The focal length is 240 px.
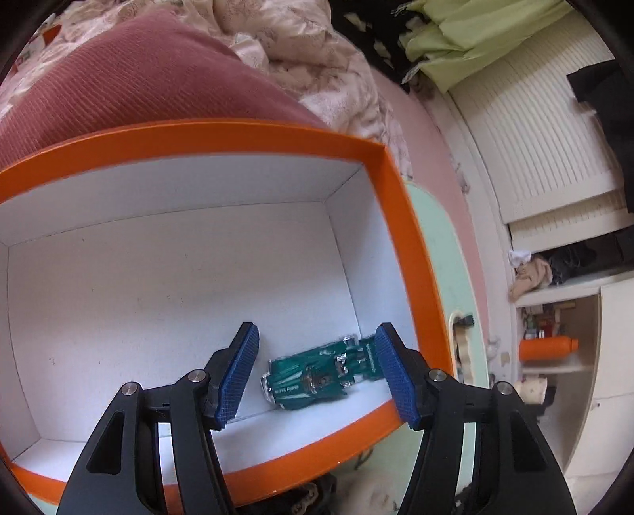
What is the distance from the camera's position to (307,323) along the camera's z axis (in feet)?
0.449

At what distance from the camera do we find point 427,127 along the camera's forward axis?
0.633m

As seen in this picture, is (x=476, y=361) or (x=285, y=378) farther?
(x=476, y=361)

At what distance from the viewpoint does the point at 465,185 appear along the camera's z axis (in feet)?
2.143

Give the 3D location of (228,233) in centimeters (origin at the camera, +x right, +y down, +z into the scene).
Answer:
(-4.8, -1.7, 12.6)

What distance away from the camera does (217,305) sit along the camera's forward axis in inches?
4.57

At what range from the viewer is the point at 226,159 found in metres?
0.093

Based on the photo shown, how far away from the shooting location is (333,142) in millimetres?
103

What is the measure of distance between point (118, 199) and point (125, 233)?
21 millimetres

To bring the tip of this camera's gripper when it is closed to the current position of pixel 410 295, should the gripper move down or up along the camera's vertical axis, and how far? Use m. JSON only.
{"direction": "up", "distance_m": 0.019}

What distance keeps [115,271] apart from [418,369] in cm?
14.6

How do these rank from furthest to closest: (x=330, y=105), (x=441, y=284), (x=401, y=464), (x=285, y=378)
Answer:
(x=330, y=105)
(x=441, y=284)
(x=401, y=464)
(x=285, y=378)

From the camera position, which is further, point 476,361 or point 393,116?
point 393,116

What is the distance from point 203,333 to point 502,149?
847mm

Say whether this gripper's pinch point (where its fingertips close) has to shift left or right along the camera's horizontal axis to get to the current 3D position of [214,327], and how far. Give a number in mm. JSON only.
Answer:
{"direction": "left", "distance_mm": 51}

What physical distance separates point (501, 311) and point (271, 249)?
0.749m

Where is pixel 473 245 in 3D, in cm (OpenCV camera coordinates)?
(46.5, -5.9, 61.1)

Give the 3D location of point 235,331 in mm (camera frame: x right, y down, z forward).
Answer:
(-42, 34, 118)

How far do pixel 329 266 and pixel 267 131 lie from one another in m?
0.089

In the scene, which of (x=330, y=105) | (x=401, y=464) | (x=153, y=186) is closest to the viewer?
(x=153, y=186)

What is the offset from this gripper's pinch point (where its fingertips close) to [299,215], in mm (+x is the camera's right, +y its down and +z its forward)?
(-10, -65, 18)

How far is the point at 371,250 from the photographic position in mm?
134

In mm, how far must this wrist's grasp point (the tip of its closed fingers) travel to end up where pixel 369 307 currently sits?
35

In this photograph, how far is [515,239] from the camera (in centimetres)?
56.0

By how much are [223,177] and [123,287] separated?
75mm

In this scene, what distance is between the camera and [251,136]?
86mm

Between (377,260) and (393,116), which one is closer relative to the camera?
(377,260)
